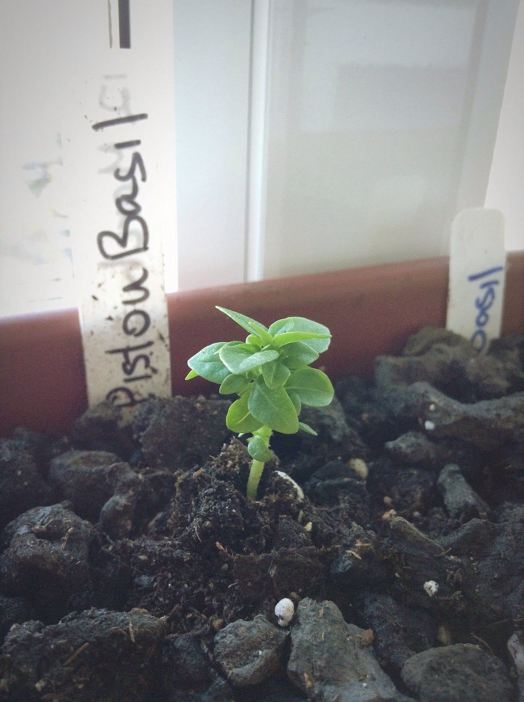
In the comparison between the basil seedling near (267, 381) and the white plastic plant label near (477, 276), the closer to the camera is the basil seedling.
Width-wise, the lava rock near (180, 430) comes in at 0.8 inches.
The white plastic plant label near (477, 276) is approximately 0.6 inches in width.
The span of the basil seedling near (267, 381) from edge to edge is 1.1 inches.
